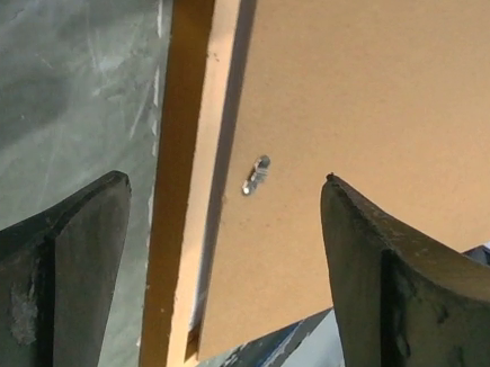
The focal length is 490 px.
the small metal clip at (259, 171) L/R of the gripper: Right.
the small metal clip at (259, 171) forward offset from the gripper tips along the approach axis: 50 mm.
